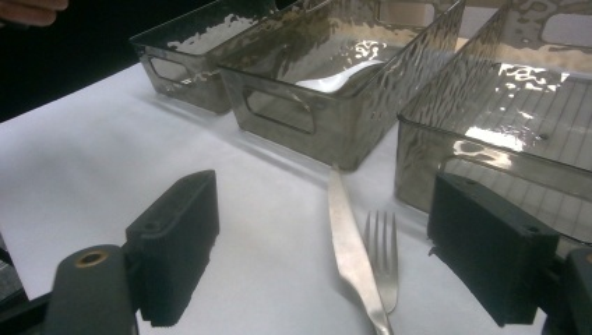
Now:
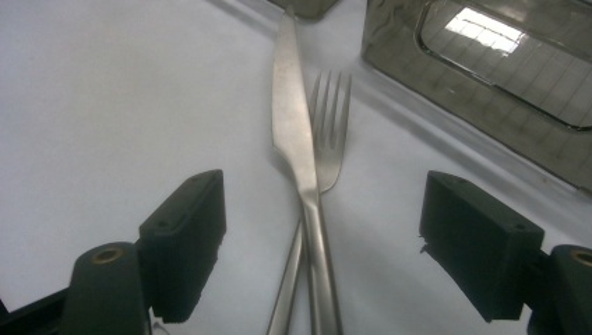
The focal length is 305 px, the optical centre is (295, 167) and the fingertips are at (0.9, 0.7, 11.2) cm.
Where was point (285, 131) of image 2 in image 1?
[347, 262]
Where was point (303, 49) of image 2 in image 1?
[349, 194]
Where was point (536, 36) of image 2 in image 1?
[528, 179]
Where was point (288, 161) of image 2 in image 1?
[354, 287]
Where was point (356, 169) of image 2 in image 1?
[412, 291]
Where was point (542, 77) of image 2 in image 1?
[546, 204]
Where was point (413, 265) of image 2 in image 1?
out of view
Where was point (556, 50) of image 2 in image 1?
[547, 189]
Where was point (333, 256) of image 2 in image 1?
out of view
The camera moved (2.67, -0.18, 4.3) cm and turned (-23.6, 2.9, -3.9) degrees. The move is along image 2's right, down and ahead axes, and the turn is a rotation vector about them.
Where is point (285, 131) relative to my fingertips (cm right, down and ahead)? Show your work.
Same point in image 1: (347, 262)
Lens distortion: small
Without the rotation = (347, 262) rotated by (23.6, -2.9, 3.9) degrees = (327, 136)
Shift in x = 327 - 285 = 42 px
Pixels from centre = 327 - 295 = 32 px
Depth = (focal length × move right - pixels from centre × move ahead) / shift = (305 × 2.67 - 32 × 4.3) / 42 = (814.35 - 137.6) / 42 = 676.75 / 42 = 16.1 cm
Right of the camera = (x - centre x) × depth / focal length = (285 - 295) × 16.1 / 305 = -0.5 cm
Down from the camera = (y - centre y) × depth / focal length = (131 - 167) × 16.1 / 305 = -1.9 cm
From the fingertips = (right, down, depth) - fingertips = (-0.5, -1.9, 16.1) - (0.9, 0.7, 11.2) = (-1.4, -2.6, 4.9) cm
Would the fingertips close on that exact spot? no
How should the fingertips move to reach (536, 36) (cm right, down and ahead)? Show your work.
Same point in image 1: (528, 179)
Lens distortion: small
Without the rotation = (528, 179) rotated by (23.6, -2.9, 3.9) degrees = (520, 66)
Shift in y = 66 - 36 = 30 px
Pixels from centre = 66 - 167 = -101 px
Depth = (focal length × move down - pixels from centre × move ahead) / shift = (305 × (-0.18) - (-101) × 4.3) / 30 = (-54.9 - (-434.3)) / 30 = 379.4 / 30 = 12.6 cm
Right of the camera ≈ 10.1 cm
Down from the camera ≈ -5.5 cm
From the fingertips = (right, down, depth) - fingertips = (10.1, -5.5, 12.6) - (0.9, 0.7, 11.2) = (9.2, -6.2, 1.4) cm
Would the fingertips close on that exact spot? no
